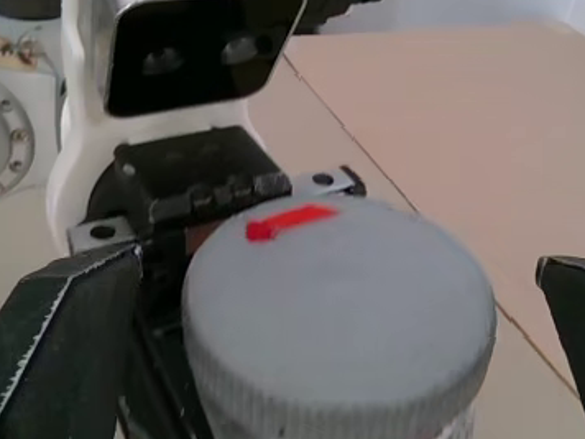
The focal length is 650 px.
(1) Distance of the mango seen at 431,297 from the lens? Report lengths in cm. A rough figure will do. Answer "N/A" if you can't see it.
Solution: N/A
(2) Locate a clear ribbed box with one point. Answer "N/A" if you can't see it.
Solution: N/A
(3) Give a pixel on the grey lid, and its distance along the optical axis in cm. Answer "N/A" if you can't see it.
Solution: 336,303, 10cm
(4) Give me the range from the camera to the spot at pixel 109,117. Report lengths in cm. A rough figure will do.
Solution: 15cm
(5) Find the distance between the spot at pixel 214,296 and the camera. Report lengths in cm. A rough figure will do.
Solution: 10cm
